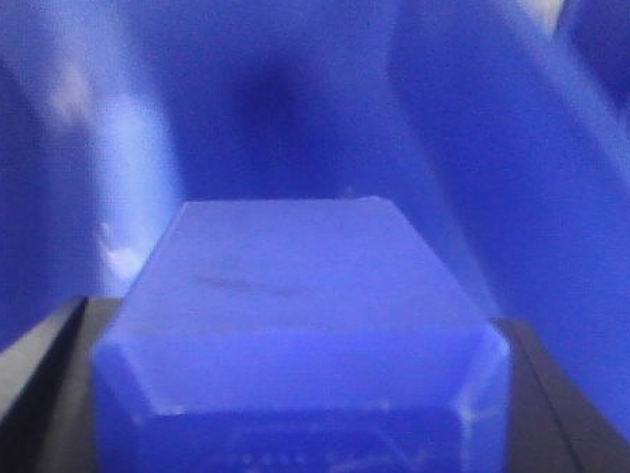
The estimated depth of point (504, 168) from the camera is 44 centimeters.
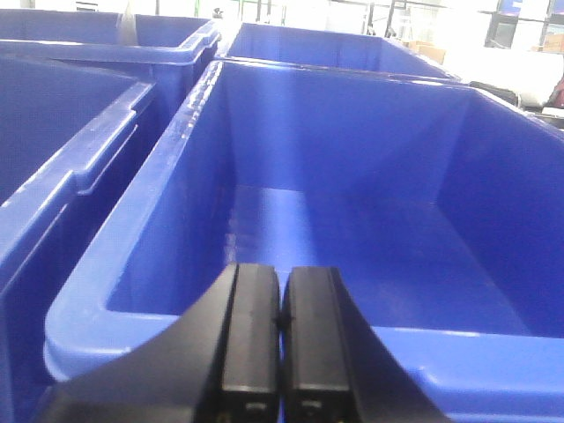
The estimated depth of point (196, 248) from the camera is 36 centimeters.
